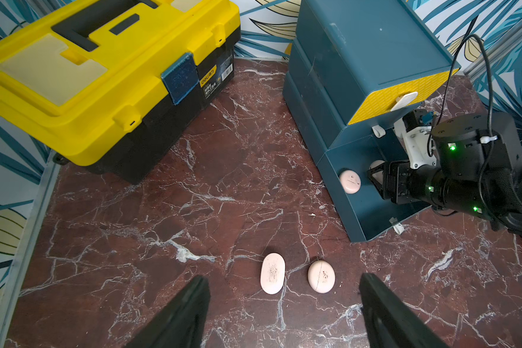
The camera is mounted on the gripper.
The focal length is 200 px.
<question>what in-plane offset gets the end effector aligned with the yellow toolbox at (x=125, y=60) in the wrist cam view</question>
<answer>Left by 20.9 cm and up by 8.9 cm</answer>
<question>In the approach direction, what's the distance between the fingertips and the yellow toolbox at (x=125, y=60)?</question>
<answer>23.2 cm</answer>
